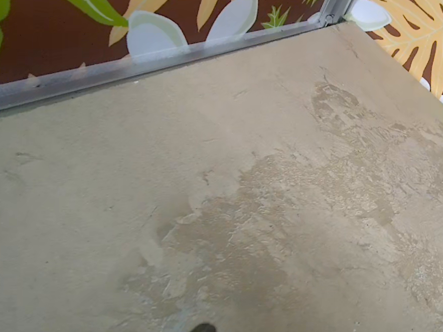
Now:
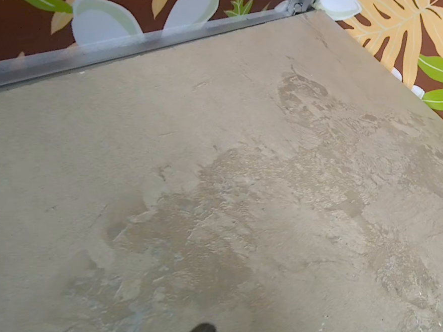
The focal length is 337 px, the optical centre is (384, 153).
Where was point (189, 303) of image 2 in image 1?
[230, 303]
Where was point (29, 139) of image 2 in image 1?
[91, 143]
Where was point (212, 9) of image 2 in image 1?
[251, 21]
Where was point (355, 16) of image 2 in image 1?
[385, 27]
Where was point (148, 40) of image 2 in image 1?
[192, 51]
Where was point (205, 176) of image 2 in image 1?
[245, 181]
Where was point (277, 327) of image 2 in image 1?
[310, 331]
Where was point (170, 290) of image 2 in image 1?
[213, 289]
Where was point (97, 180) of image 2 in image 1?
[149, 182]
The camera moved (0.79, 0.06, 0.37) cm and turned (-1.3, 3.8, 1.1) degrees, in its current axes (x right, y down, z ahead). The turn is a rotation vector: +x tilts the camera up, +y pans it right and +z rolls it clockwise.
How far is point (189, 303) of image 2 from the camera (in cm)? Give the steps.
In image 1: (230, 303)
Lens distortion: small, but non-square pixels can throw off triangulation
Estimated depth ~ 19.6 cm
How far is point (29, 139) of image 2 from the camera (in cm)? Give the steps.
In image 1: (91, 143)
Lens distortion: small
With the camera's turn undone = (91, 143) rotated by (1.3, -3.8, -1.1) degrees = (49, 141)
Shift in x = 49 - 29 = 20 px
Pixels from centre = 49 - 384 = -335 px
Depth = (focal length * move right - pixels from centre * move ahead) / shift = (337 * 0.79 - (-335) * 0.37) / 20 = (266.23 - (-123.95)) / 20 = 390.18 / 20 = 19.5 cm
